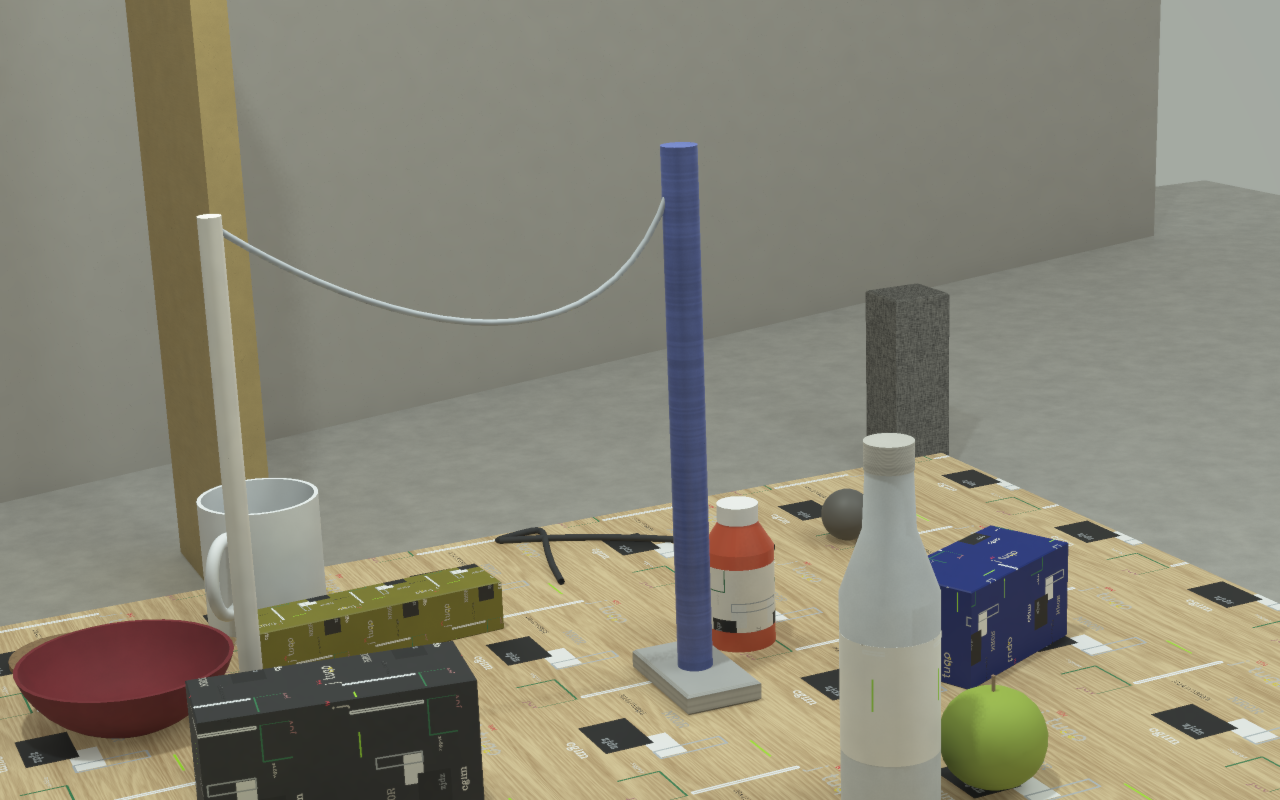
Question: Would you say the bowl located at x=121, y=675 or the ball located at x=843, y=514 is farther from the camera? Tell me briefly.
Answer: The ball is the more distant one.

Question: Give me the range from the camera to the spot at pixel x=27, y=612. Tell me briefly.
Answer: Looks like 3.65 m.

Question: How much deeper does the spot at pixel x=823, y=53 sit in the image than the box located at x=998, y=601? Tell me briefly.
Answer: The spot at pixel x=823, y=53 is 4.03 m farther back.

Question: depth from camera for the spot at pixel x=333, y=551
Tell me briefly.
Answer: I'd say 3.90 m.

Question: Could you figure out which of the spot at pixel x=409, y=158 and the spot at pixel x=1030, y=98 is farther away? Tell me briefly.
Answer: The spot at pixel x=1030, y=98.

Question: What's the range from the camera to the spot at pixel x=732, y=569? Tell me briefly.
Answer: Roughly 1.49 m from the viewpoint.

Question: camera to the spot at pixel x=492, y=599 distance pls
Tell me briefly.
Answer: About 1.55 m.

